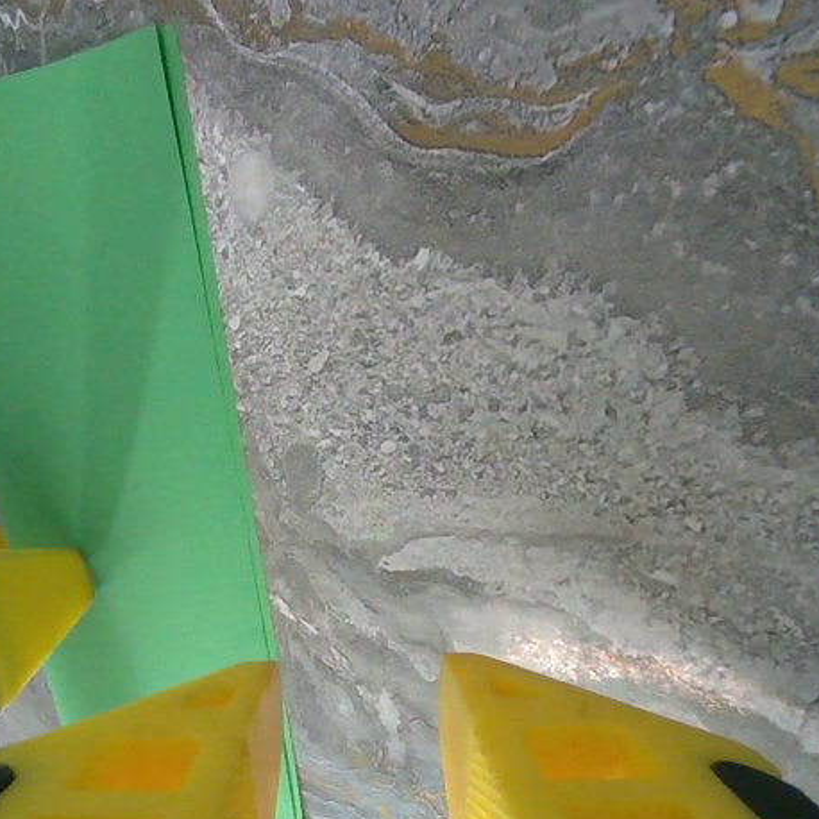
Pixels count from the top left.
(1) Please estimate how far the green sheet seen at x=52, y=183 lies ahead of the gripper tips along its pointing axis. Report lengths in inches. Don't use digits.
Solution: Four inches
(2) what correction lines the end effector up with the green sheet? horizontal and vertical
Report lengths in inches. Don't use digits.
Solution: Three inches to the left, then two inches up
